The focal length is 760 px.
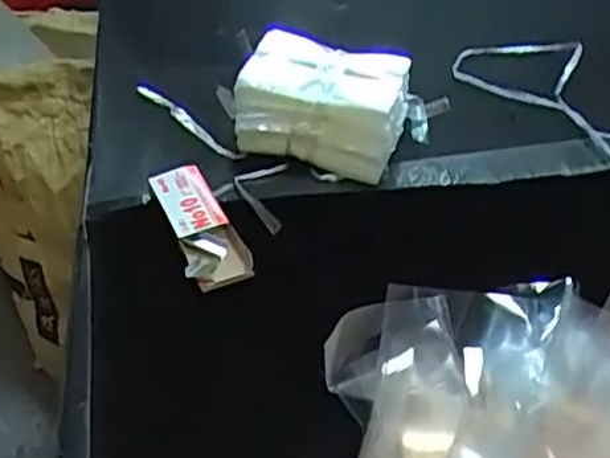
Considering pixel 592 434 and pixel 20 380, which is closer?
pixel 592 434

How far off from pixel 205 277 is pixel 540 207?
0.726 feet

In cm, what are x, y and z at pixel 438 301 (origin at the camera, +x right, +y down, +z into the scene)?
(5.5, 3.0, 31.5)

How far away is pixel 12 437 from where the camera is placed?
3.709 feet

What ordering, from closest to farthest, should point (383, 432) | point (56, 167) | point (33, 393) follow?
point (383, 432) < point (56, 167) < point (33, 393)

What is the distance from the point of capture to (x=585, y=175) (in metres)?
0.474

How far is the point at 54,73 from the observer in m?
0.895

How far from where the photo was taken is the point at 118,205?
440 mm

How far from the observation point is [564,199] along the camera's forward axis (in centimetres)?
48.2

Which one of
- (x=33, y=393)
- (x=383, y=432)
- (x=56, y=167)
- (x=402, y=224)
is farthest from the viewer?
(x=33, y=393)

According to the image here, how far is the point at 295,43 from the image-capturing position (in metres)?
0.480

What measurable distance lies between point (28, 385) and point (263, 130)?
0.909 m

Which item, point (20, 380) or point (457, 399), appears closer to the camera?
point (457, 399)

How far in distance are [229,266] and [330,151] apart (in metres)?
0.102

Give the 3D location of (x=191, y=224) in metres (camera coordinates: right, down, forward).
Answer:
(-0.061, -0.002, 0.412)

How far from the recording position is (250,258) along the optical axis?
1.308 feet

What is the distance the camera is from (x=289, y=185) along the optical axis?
0.463 m

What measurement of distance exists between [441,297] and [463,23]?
449 millimetres

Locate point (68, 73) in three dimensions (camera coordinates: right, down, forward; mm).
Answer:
(-277, -182, 898)

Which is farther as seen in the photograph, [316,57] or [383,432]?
[316,57]

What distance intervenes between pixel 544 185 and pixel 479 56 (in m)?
0.141

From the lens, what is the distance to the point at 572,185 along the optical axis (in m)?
0.476

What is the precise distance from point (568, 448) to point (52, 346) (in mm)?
913
